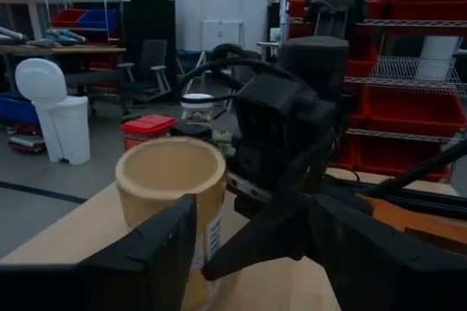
### How far is the lid located at (152, 124) from my fingertips? Tell me briefly.
The lid located at (152, 124) lies roughly 26.0 cm from the fingertips.

